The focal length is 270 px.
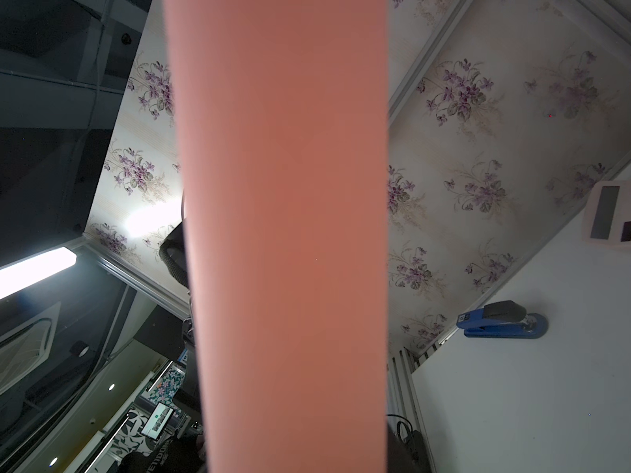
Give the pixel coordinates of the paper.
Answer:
(283,205)

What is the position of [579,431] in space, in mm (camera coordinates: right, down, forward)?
(325, 225, 345)

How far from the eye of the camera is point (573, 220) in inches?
20.13

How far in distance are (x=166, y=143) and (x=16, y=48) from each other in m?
2.431

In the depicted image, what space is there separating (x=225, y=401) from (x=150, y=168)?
76.2 cm

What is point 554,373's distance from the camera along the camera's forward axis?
40.3 cm

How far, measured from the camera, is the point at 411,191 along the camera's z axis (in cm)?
62.6

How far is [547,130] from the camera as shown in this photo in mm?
556

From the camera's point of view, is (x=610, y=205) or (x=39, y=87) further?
(x=39, y=87)

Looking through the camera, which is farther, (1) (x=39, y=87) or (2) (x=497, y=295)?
(1) (x=39, y=87)

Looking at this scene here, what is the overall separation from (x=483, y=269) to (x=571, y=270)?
19.8cm

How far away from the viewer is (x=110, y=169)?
0.681 m

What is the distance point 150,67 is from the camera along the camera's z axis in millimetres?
594

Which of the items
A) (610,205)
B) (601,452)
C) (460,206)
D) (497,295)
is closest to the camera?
(601,452)

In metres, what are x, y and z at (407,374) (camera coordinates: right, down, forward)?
(0.224, 0.317, 0.669)

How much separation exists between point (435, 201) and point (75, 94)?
2697 millimetres

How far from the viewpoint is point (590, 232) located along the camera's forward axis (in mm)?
430

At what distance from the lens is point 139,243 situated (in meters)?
0.744
